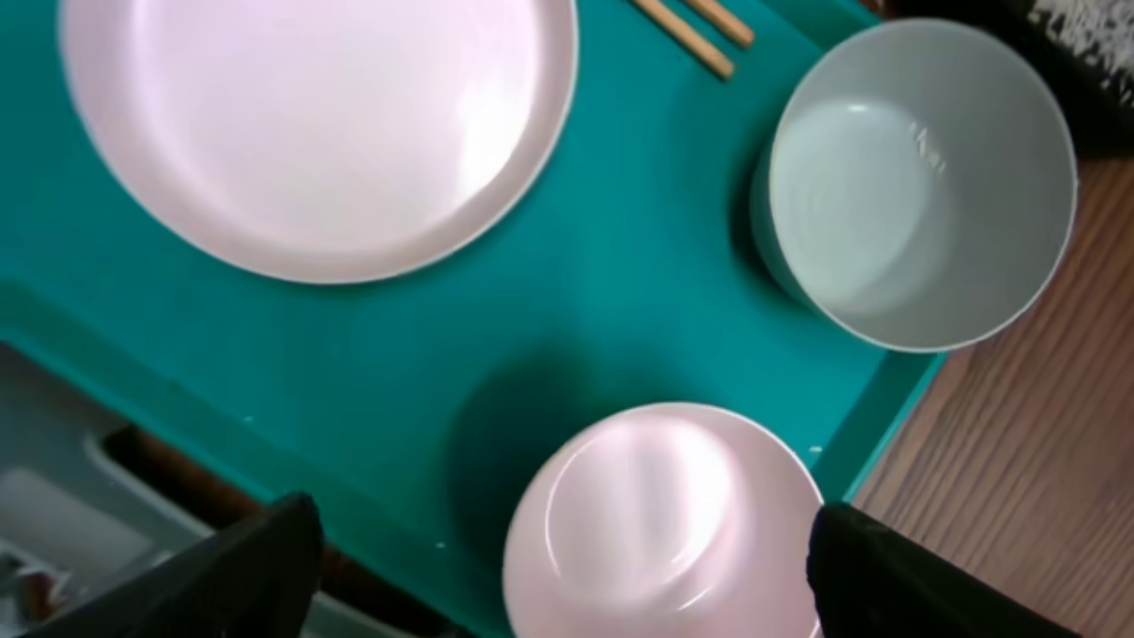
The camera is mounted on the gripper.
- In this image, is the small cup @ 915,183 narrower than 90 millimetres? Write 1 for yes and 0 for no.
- 0
